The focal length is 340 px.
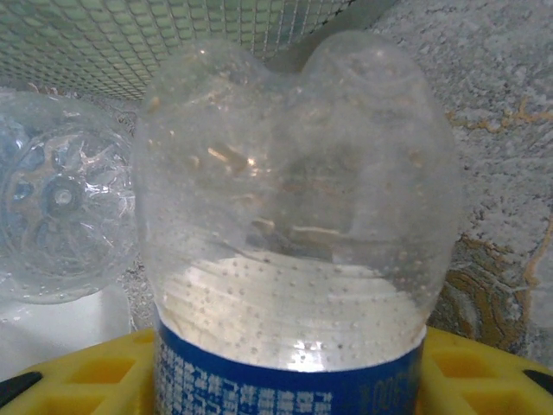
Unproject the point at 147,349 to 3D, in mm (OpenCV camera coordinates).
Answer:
(-28, 30, 72)

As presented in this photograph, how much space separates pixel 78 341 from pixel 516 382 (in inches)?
6.64

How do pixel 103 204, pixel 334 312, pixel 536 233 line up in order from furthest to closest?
pixel 103 204, pixel 536 233, pixel 334 312

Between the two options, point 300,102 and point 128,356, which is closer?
point 128,356

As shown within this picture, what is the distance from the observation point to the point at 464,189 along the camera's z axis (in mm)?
86

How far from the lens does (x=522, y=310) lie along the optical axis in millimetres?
82

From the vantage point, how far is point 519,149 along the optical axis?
0.080 metres

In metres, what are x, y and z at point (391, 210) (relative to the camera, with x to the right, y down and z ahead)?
(0.031, 0.001, 0.091)

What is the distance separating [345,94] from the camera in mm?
95

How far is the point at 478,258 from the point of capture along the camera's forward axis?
85mm

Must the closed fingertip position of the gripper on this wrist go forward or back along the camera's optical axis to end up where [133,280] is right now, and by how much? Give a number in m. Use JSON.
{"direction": "forward", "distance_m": 0.044}

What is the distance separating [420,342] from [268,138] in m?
0.064

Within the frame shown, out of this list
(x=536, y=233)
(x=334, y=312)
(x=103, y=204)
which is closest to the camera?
(x=334, y=312)

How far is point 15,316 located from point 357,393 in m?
0.198

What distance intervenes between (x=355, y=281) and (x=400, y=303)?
1.1 centimetres

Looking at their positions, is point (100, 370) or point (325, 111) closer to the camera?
point (100, 370)

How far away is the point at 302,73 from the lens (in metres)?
0.097

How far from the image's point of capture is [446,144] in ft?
0.285

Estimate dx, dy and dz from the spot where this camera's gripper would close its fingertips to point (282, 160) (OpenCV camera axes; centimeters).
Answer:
(0.0, -4.9, 0.2)

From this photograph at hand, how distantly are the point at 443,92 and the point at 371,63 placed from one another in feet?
0.067

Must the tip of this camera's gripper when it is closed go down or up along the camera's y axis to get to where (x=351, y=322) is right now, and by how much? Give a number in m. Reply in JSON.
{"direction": "up", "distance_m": 0.017}

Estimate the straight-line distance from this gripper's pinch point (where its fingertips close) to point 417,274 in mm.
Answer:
41

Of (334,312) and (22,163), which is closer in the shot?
(334,312)

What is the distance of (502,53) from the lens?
0.264 feet

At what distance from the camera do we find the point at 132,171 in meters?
0.118

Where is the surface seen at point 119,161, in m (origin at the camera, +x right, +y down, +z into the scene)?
(-0.054, -0.016, 0.115)

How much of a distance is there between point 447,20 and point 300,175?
0.054 meters
